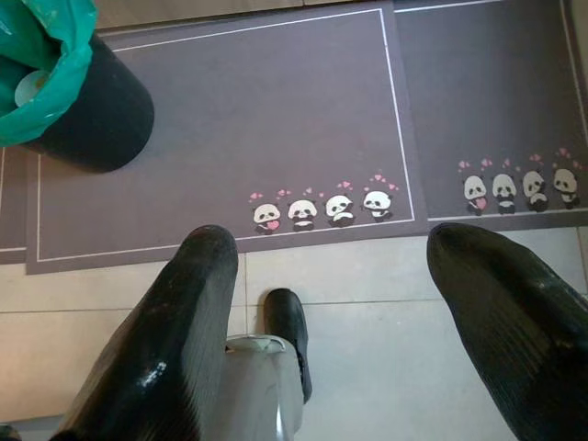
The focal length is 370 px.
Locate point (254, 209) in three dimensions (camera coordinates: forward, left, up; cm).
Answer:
(68.0, 7.5, 1.4)

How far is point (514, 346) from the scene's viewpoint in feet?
0.221

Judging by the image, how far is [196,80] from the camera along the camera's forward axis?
727mm

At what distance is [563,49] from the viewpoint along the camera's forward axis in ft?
2.232

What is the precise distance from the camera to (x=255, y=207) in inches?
26.79

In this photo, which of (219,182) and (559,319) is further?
(219,182)

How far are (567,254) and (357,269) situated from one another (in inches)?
13.81

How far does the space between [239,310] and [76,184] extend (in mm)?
404

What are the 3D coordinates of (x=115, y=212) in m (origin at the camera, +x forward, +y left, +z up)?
(0.706, 0.344, 0.007)

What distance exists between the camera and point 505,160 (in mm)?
655

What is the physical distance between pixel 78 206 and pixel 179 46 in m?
0.372

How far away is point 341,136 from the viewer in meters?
0.684

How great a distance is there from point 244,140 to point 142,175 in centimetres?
20.8

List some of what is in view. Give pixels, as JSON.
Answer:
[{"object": "bin", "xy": [87, 110]}]

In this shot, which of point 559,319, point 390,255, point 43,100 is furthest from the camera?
point 390,255

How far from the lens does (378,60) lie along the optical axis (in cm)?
70.1

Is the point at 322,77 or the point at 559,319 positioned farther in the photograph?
the point at 322,77

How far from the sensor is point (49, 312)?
69.4 cm
